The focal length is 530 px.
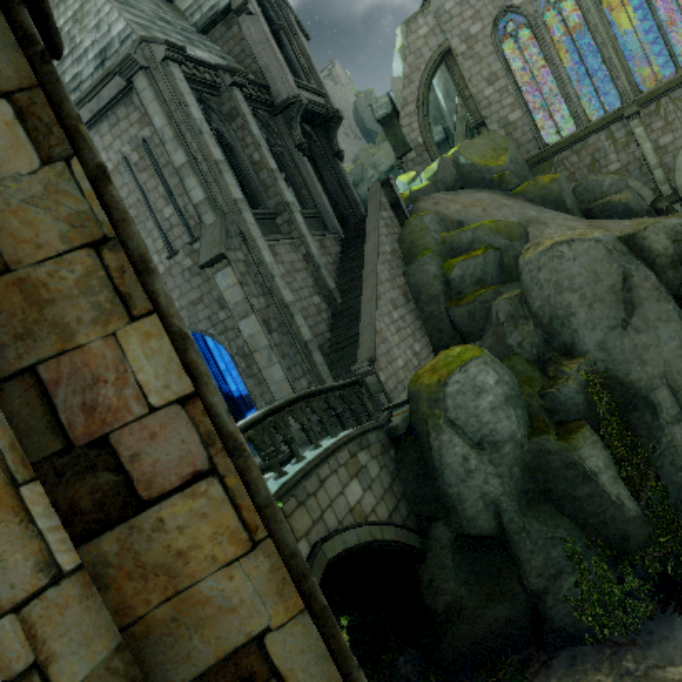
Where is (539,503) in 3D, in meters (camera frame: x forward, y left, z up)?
(11.98, -4.59, -3.73)

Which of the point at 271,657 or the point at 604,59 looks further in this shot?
the point at 604,59

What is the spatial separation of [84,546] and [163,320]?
3.90 ft

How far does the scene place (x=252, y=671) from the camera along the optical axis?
285cm

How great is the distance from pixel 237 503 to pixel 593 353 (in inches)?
471

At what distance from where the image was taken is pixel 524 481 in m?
12.0

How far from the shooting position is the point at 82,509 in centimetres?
272

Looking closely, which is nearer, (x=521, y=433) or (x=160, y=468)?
(x=160, y=468)

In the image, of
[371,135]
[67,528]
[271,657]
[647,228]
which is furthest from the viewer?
[371,135]

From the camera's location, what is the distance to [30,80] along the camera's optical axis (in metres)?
2.87

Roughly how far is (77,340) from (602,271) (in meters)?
12.7

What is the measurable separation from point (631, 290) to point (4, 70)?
13160 mm

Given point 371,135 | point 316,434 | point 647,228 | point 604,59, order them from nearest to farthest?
point 647,228, point 316,434, point 604,59, point 371,135

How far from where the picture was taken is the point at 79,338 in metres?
2.80

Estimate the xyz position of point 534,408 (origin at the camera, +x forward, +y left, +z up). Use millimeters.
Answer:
(12706, -4745, -1645)

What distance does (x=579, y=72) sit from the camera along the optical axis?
55.2 meters

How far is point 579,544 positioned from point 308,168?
17.1 m

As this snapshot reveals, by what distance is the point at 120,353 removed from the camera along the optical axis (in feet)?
9.34

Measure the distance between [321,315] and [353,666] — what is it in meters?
15.8

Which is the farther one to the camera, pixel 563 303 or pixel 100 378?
pixel 563 303

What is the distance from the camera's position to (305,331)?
53.6 ft

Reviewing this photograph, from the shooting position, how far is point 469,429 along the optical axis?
11985mm

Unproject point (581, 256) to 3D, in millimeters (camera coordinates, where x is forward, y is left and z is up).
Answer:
(12812, -5947, 2061)
